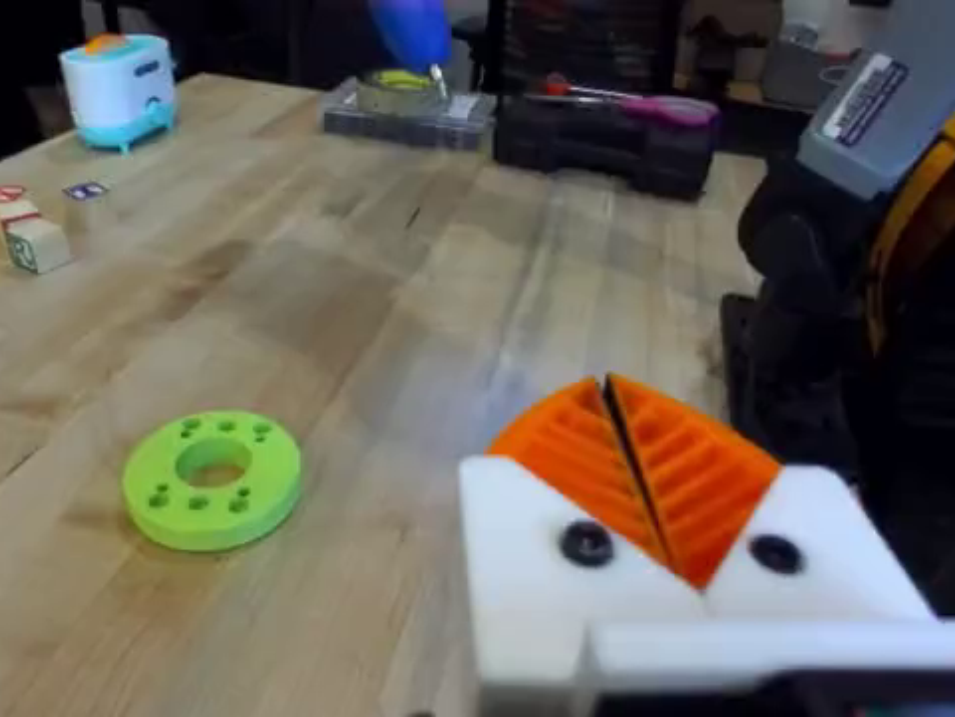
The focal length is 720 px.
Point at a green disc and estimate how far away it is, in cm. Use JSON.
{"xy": [193, 516], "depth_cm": 34.5}
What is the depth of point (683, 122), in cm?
76.2
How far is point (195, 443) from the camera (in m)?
0.385
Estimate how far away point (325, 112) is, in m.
0.851
